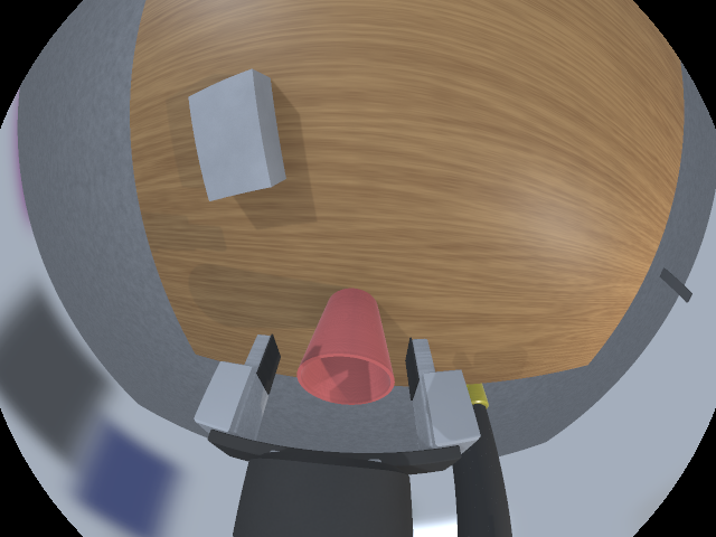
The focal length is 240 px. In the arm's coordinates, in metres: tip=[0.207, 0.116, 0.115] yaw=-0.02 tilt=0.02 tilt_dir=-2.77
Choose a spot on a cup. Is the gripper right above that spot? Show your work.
Cup: pixel (348, 338)
Going straight down, the gripper lands at: (352, 260)
Offset right in the image ≈ 0.001 m
Offset up in the image ≈ -0.022 m
Image right, in the arm's axes = (cos(yaw), sin(yaw)) = (cos(-0.02), sin(-0.02)) = (1.000, -0.020)
Image up, in the arm's axes = (-sin(yaw), cos(yaw)) = (0.020, 1.000)
Move = offset right × image right + offset up × image up = 0.001 × (1.000, -0.020) + (-0.022) × (0.020, 1.000) = (0.001, -0.022) m
Goal = tip + move = (0.207, 0.116) + (0.001, -0.022) = (0.208, 0.094) m
Distance to move = √(0.001² + (-0.022)²) = 0.022 m
Lined up (within 0.02 m)? 0.022 ≥ 0.02, so no
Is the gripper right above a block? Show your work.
Block: pixel (237, 135)
Going straight down, the gripper lands at: (352, 260)
Offset right in the image ≈ -0.076 m
Offset up in the image ≈ 0.116 m
Image right, in the arm's axes = (cos(yaw), sin(yaw)) = (cos(-0.02), sin(-0.02)) = (1.000, -0.020)
Image up, in the arm's axes = (-sin(yaw), cos(yaw)) = (0.020, 1.000)
Move = offset right × image right + offset up × image up = -0.076 × (1.000, -0.020) + 0.116 × (0.020, 1.000) = (-0.074, 0.118) m
Goal = tip + move = (0.207, 0.116) + (-0.074, 0.118) = (0.133, 0.234) m
Distance to move = √((-0.074)² + 0.118²) = 0.139 m
Lined up (within 0.02 m)? 0.139 ≥ 0.02, so no
